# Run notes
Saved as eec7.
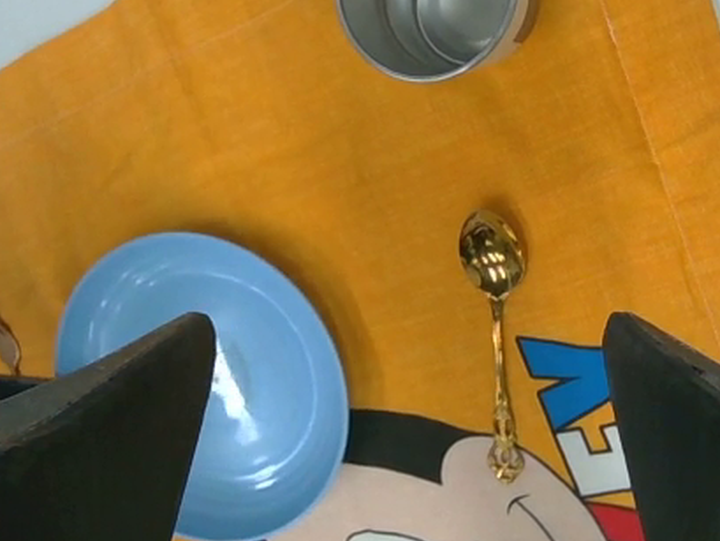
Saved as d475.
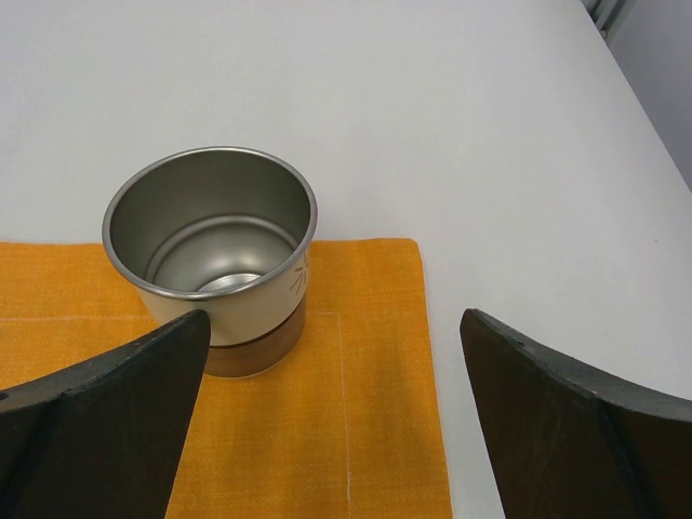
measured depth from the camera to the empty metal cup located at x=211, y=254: 20.1 cm
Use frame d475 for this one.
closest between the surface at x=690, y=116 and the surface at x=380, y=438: the surface at x=380, y=438
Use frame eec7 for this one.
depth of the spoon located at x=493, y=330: 37.7 cm
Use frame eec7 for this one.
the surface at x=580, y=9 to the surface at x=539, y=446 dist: 23.5 cm
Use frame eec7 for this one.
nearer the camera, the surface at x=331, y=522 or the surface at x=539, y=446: the surface at x=539, y=446
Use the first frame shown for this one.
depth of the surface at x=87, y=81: 44.8 cm
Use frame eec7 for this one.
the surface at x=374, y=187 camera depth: 38.5 cm
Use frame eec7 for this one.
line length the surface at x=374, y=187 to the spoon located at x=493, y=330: 10.3 cm
